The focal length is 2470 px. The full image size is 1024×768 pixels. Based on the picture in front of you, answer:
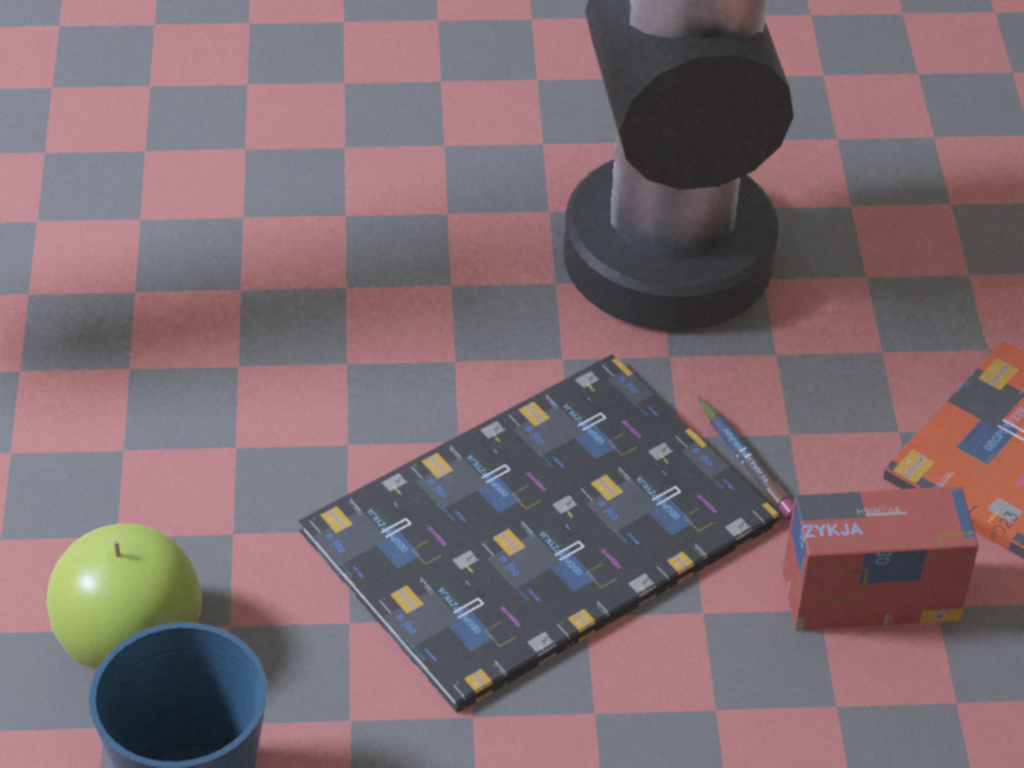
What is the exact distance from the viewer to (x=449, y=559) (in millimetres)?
1260

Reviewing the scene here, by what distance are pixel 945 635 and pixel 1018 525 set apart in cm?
7.9

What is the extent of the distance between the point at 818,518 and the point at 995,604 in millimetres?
115

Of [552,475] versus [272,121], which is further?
[272,121]

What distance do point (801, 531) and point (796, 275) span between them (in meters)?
0.246

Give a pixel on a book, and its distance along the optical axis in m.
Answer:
(535,529), 1.275 m

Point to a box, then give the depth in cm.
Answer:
[879, 557], 120.7 cm

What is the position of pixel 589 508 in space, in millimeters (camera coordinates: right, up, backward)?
(40, -65, -1285)

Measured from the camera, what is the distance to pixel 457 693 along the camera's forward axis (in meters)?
1.203

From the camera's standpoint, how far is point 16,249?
1.419 m

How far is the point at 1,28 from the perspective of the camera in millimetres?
1554

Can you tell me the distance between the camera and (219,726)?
3.846 feet

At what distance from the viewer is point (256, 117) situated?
150.2 cm

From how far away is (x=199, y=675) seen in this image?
115.5cm

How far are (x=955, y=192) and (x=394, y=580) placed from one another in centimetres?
44.6

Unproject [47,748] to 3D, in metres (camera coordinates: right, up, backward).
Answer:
(-0.223, -0.175, -1.187)

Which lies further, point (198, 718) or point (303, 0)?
point (303, 0)

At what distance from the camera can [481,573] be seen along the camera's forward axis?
125.4 cm

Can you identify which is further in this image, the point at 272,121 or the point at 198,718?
the point at 272,121
